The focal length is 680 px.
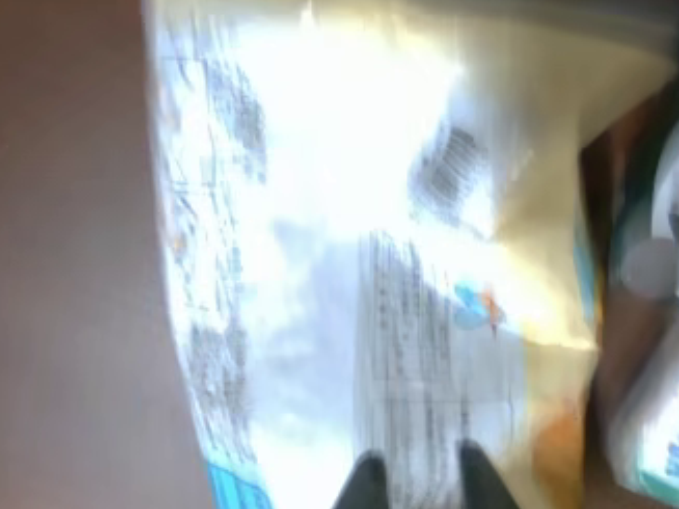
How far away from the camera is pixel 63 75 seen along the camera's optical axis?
20.2 cm

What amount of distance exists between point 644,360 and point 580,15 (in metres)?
0.11

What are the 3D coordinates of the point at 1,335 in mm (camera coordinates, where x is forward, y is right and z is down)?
(229, -109, 26)

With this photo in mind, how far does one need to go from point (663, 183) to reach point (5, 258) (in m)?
0.20

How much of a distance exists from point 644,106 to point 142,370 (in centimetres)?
17.5

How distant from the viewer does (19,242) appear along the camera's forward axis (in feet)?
0.72

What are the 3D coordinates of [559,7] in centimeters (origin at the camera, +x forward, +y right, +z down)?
(17.7, 6.0, -6.7)

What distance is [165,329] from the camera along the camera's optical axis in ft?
0.73

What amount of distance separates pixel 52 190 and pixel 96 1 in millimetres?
58

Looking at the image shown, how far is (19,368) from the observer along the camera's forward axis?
232 mm

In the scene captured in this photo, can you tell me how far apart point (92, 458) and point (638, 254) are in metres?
0.19

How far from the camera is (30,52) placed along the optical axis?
0.20 metres

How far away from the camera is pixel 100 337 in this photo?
22.5 cm

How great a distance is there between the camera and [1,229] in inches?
8.59

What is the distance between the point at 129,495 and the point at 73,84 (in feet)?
0.46

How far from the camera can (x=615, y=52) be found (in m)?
0.18

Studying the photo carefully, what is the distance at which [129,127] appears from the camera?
0.667 ft

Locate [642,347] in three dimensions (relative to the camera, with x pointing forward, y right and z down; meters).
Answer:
(0.203, 0.095, 0.029)
